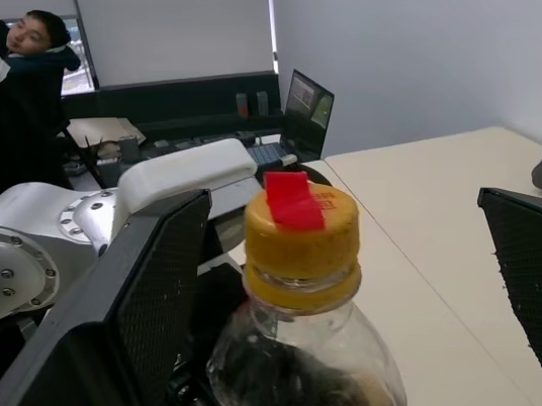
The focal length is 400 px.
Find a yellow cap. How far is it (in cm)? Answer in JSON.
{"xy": [284, 254], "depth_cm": 8.8}
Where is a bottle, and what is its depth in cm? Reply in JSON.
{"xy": [297, 345], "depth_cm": 10.1}
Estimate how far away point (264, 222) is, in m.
0.092
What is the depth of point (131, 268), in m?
0.063
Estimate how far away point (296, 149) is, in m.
0.948
